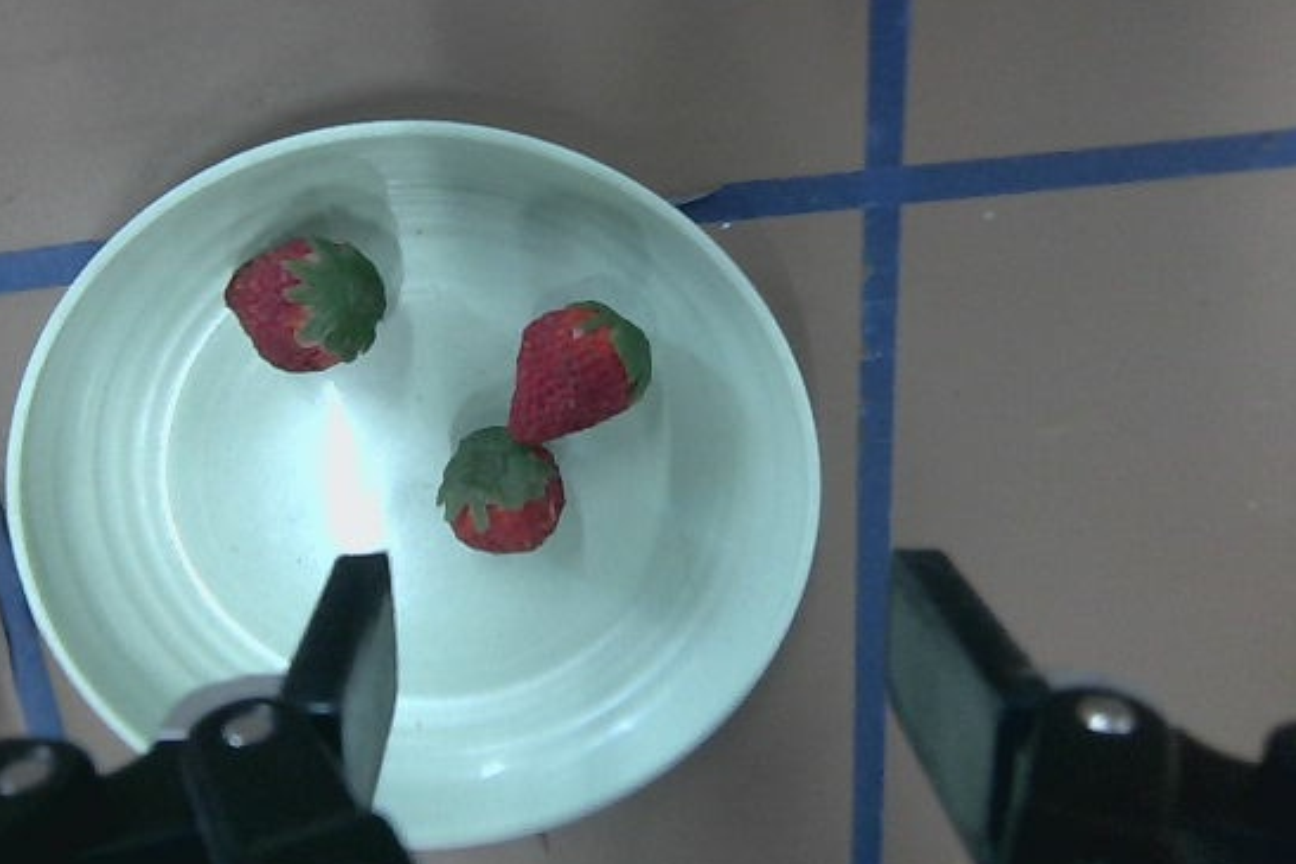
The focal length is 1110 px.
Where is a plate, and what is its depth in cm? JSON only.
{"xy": [572, 666], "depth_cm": 31.1}
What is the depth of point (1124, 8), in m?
0.270
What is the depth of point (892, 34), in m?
0.269
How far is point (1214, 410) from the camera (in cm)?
30.8
